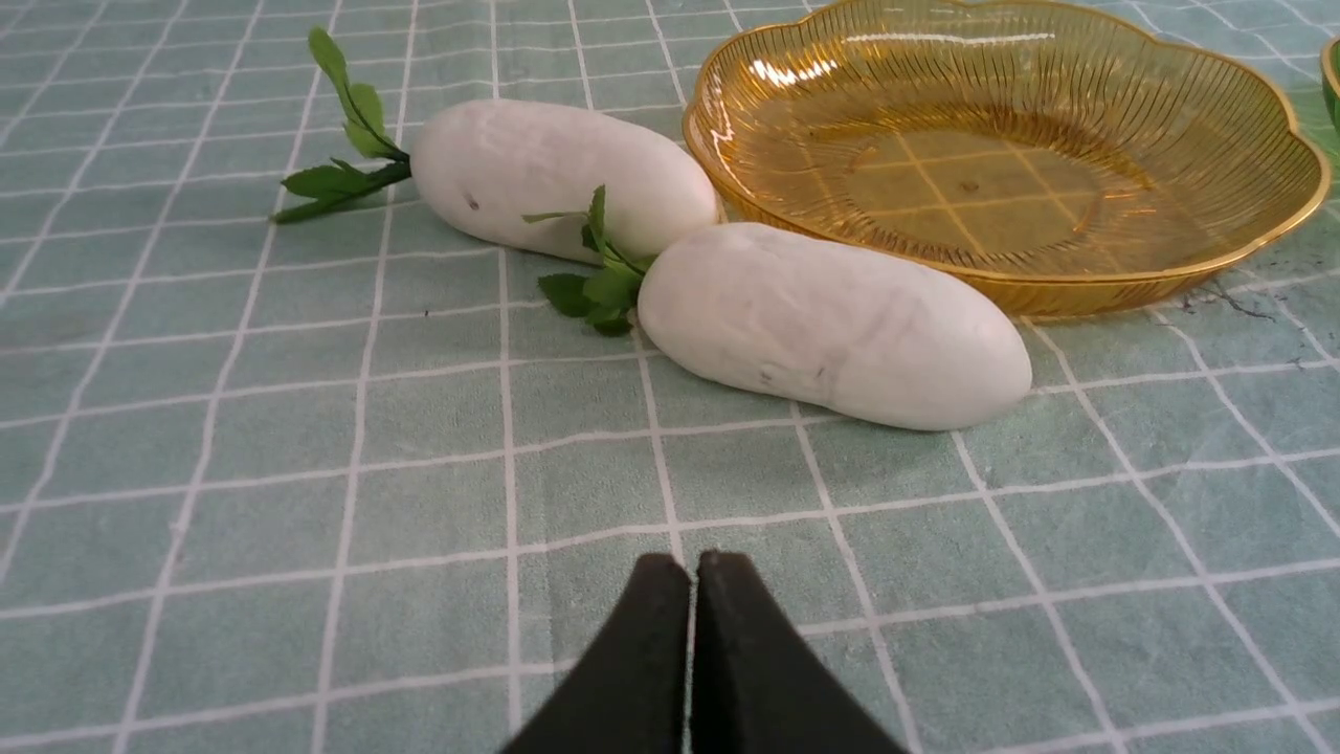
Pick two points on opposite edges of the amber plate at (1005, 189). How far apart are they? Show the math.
Actual size ≈ 24.5 cm
Edge pixels: (724, 44), (1275, 240)
Size in pixels = √((1275 - 724)² + (240 - 44)²) = 585 px
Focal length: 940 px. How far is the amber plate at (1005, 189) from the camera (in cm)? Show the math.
Depth = focal length · actual size / size in pixels = 940 · 24.5 / 585 = 39.4 cm
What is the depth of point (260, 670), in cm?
24.4
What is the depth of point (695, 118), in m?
0.405
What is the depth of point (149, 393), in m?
0.323
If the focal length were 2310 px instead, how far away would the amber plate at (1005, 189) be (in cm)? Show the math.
Depth = focal length · actual size / size in pixels = 2310 · 24.5 / 585 = 96.7 cm
